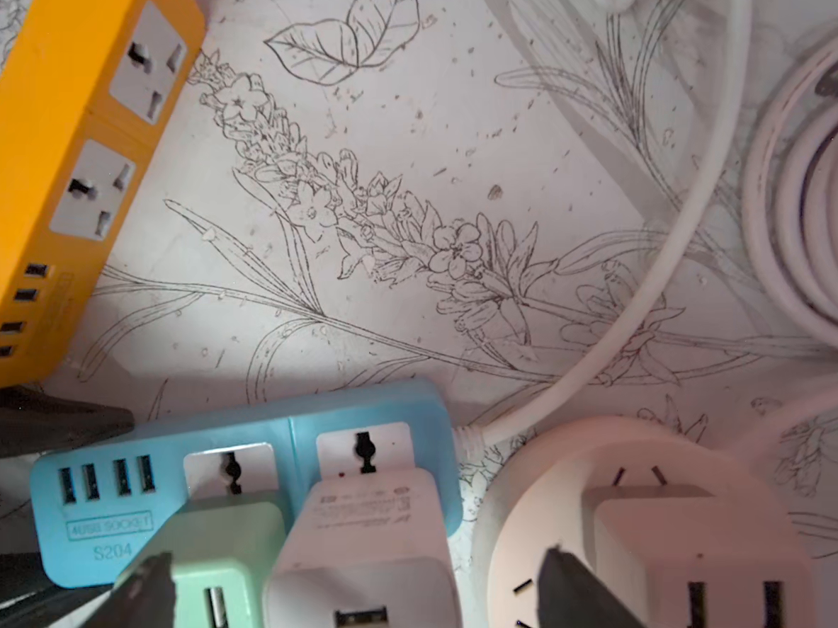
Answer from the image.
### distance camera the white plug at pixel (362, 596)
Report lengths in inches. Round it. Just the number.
4

